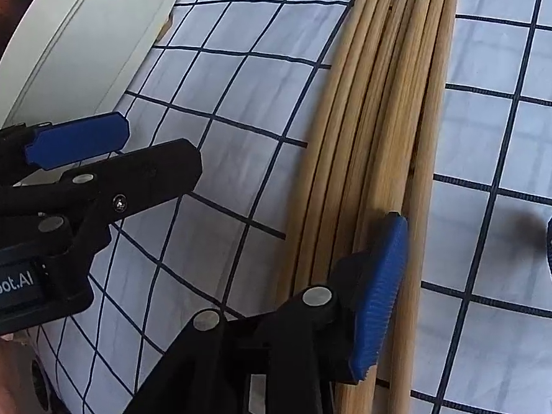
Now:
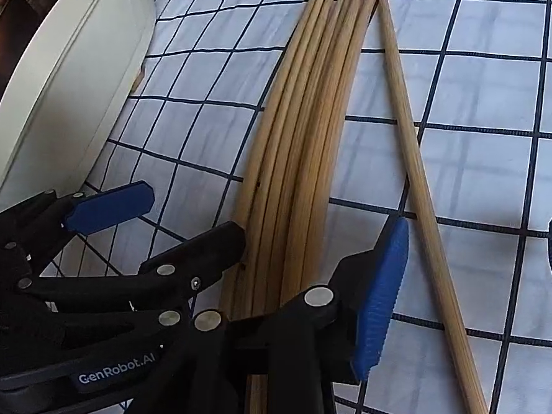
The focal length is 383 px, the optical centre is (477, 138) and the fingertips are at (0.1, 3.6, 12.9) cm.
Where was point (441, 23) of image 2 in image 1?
out of view
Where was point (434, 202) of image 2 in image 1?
[532, 180]
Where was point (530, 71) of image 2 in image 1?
out of view
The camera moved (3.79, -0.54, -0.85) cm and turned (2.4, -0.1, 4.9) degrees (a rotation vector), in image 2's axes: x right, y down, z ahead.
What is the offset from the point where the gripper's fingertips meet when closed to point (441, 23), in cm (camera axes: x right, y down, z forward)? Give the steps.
Match in image 1: out of view, so can't triangulate
Estimated depth ≈ 18.7 cm
Right of the camera ≈ -1.9 cm
Down from the camera ≈ -5.8 cm
Offset = (right, down, depth) - fingertips = (-1.9, -5.8, 18.7) - (0.1, 3.6, 12.9) = (-2.0, -9.4, 5.8) cm
Would closing now pinch that exact spot? no
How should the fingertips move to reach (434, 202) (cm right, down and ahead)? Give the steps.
Match in image 1: (532, 180)
Lens distortion: small
Corrected for the turn = (532, 180) rotated by (-2.4, 0.1, -4.9) degrees = (537, 191)
Parallax in x = 537 - 434 = 103 px
Pixels from centre = 537 - 477 = 60 px
Depth = (focal length · move right - pixels from centre · move ahead) / parallax = (383 · 3.79 - 60 · (-0.85)) / 103 = (1451.57 - (-51)) / 103 = 1502.57 / 103 = 14.6 cm
Right of the camera = (x - centre x) · depth / focal length = (434 - 477) · 14.6 / 383 = -1.6 cm
Down from the camera = (y - centre y) · depth / focal length = (202 - 138) · 14.6 / 383 = 2.4 cm
Offset = (right, down, depth) - fingertips = (-1.6, 2.4, 14.6) - (0.1, 3.6, 12.9) = (-1.7, -1.2, 1.7) cm
Would closing now pinch that exact spot? no
